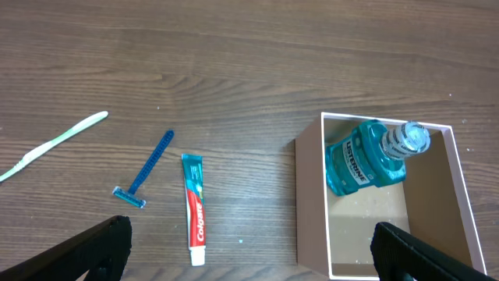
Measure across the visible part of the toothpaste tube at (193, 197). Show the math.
Actual span ≈ 14.4 cm
Endpoints: (191, 155), (197, 265)
Span in the image = sqrt((197 - 191)^2 + (265 - 155)^2) = 110 px
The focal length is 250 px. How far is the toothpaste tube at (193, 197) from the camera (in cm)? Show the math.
Distance = focal length * actual span / span in the image = 250 * 14.4 / 110 = 32.7 cm
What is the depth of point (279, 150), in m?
0.40
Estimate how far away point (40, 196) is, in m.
0.33
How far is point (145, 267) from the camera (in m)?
0.32
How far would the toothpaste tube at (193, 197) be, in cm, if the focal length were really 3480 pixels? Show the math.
Distance = focal length * actual span / span in the image = 3480 * 14.4 / 110 = 455.6 cm
